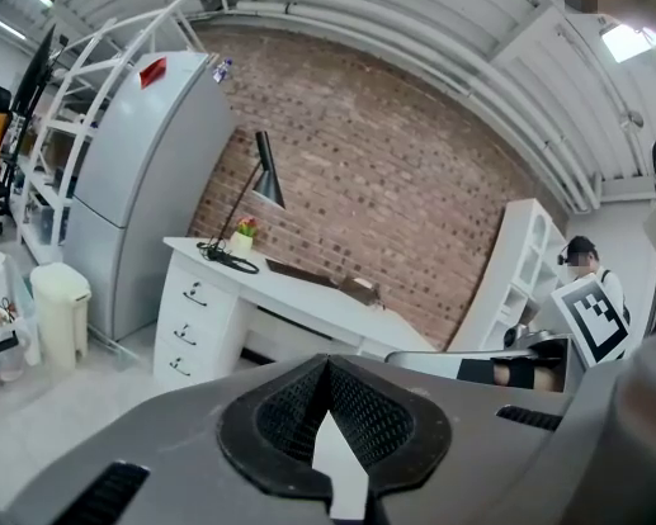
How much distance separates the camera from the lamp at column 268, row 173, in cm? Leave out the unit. 64.6
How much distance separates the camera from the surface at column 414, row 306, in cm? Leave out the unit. 127.5
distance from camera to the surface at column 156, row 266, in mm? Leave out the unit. 876
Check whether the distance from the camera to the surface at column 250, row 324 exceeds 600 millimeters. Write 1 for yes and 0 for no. 1
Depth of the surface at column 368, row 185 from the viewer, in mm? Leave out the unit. 1162
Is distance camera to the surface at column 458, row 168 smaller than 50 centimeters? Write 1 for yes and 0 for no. 0
